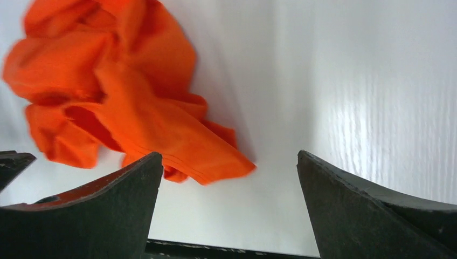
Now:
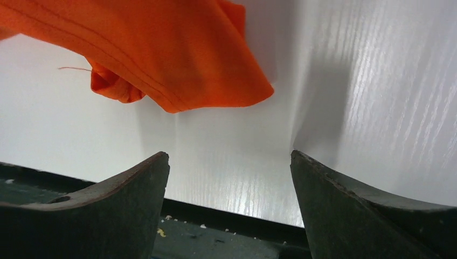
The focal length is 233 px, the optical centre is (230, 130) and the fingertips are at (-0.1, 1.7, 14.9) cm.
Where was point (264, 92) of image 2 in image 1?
[252, 168]
